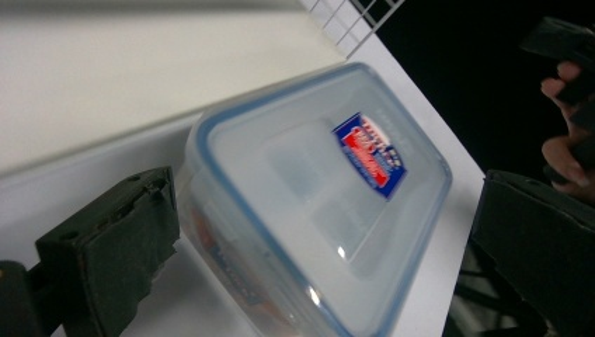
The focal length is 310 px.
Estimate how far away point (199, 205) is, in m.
0.127
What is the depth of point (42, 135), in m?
0.140
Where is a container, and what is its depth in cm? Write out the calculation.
Location: (309, 195)
Edges: (239, 98), (400, 310)
Size in pixels = sqrt((400 - 239)^2 + (310 - 98)^2) = 266 px
Actual size: about 12.4 cm
Distance from the camera = focal length * actual size / size in pixels = 310 * 12.4 / 266 = 14.5 cm
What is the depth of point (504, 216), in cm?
7.7
